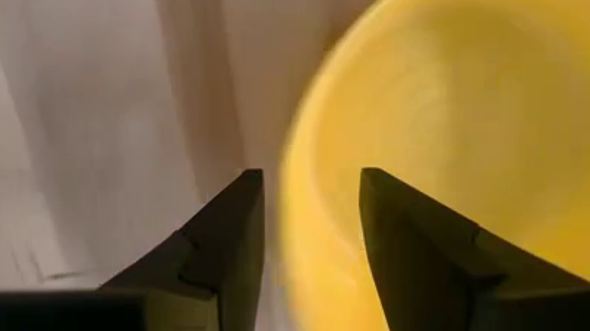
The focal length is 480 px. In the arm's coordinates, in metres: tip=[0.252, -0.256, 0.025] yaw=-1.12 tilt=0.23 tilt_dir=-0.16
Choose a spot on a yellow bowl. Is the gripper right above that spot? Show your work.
Yellow bowl: pixel (523, 84)
Going straight down, the gripper lands at: (285, 143)
Offset right in the picture ≈ 0.077 m
Offset up in the picture ≈ 0.018 m
Picture right, in the arm's axes = (cos(yaw), sin(yaw)) = (cos(-1.12), sin(-1.12)) = (0.436, -0.900)
Picture up, in the arm's axes = (-sin(yaw), cos(yaw)) = (0.900, 0.436)
Move = offset right · picture right + offset up · picture up = 0.077 · (0.436, -0.900) + 0.018 · (0.900, 0.436) = (0.050, -0.061) m
New position = tip + move = (0.252, -0.256) + (0.050, -0.061) = (0.302, -0.317) m
Length of the move = √(0.050² + (-0.061)²) = 0.079 m
Lined up (within 0.02 m)? 0.079 ≥ 0.02, so no
